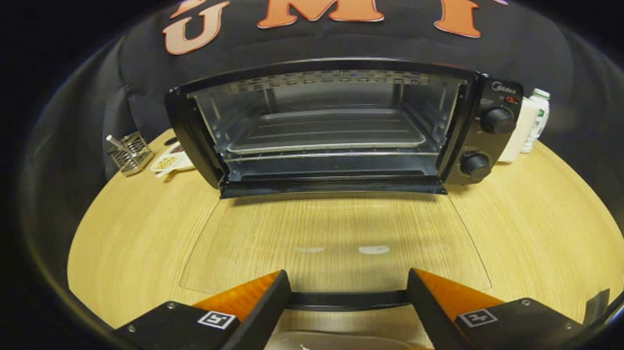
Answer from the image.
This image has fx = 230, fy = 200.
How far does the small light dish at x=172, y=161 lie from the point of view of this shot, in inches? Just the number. 17.8
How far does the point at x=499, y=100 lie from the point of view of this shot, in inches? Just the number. 5.9
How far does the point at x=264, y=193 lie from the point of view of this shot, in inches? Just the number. 11.3
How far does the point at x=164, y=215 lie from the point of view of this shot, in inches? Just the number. 12.1
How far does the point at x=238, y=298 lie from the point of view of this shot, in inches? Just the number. 4.1
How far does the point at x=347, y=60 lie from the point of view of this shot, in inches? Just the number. 6.8
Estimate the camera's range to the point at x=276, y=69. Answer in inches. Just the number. 7.3
